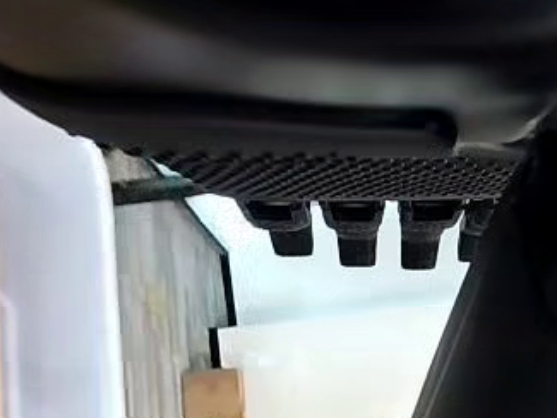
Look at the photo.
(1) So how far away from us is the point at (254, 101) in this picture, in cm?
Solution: Roughly 6.0 cm.
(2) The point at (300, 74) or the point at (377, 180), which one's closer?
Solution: The point at (300, 74).
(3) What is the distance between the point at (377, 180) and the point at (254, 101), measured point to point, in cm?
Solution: Roughly 2.4 cm.
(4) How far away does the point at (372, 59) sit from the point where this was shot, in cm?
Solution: Roughly 5.2 cm.
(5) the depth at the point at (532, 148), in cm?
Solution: Roughly 5.3 cm.
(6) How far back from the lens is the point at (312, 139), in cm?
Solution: Roughly 6.2 cm.
